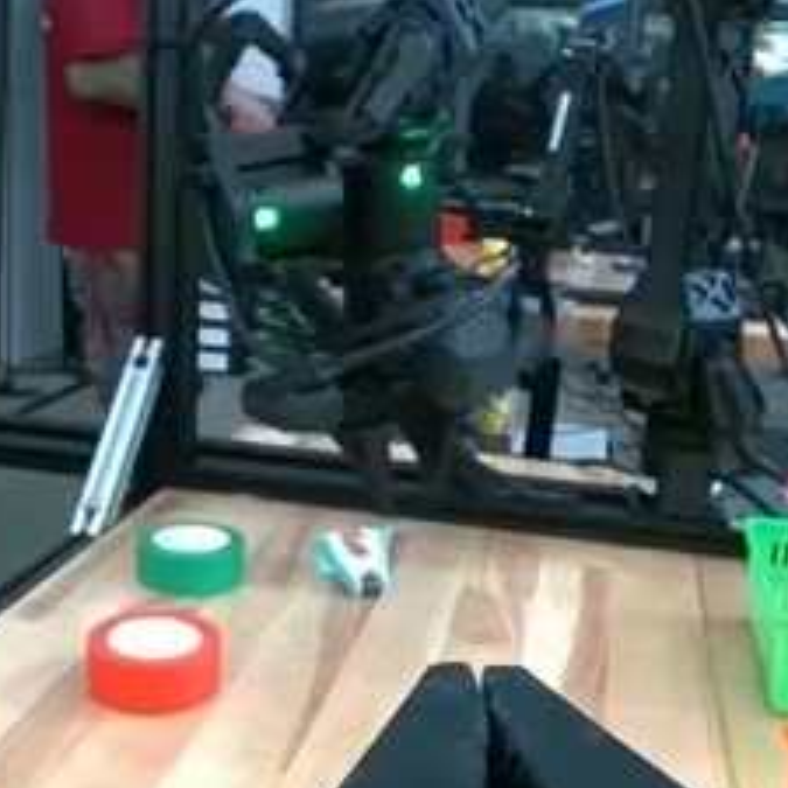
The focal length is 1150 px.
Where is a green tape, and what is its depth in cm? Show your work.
Pixel: (183, 551)
Edges: (138, 558), (243, 558)
Size in pixels = 243 − 138 = 105 px
Physical size ≈ 5.8 cm
Depth = focal length × physical size ÷ size in pixels = 1150 × 5.8 ÷ 105 = 63.5 cm
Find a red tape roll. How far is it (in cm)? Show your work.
Pixel: (155, 646)
Edges: (89, 661), (222, 661)
Size in pixels = 222 − 89 = 133 px
Physical size ≈ 5.9 cm
Depth = focal length × physical size ÷ size in pixels = 1150 × 5.9 ÷ 133 = 51.0 cm
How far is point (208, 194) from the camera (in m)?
0.57
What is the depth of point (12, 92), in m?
3.40
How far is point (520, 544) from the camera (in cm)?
74.8
